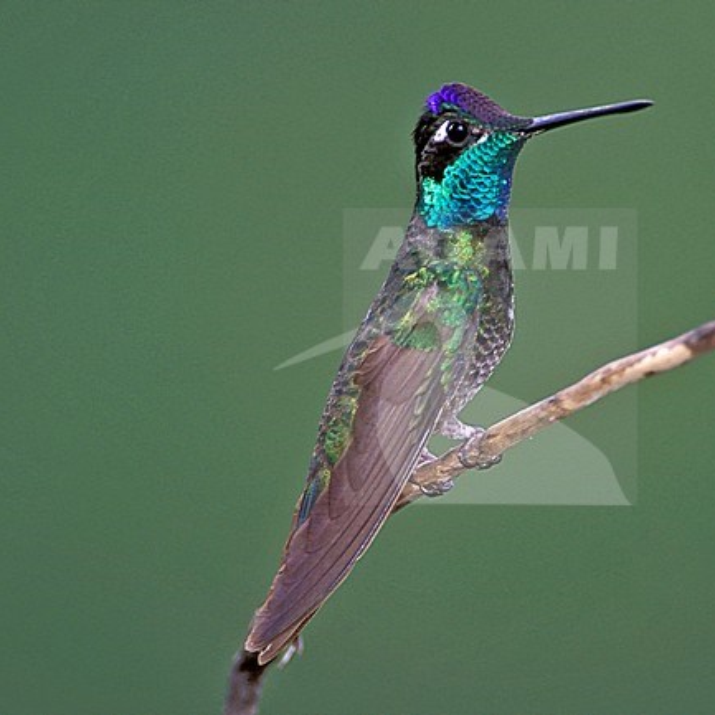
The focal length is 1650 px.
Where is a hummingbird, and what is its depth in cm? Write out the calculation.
Position in the image: (413, 352)
Edges: (265, 664), (512, 114)
Apparent size = sqrt((512 - 265)^2 + (664 - 114)^2) = 603 px
Real size ≈ 11.2 cm
Distance = focal length * real size / apparent size = 1650 * 11.2 / 603 = 30.6 cm
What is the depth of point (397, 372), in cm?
30.3
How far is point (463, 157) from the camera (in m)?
0.307
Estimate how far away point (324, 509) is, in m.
0.294
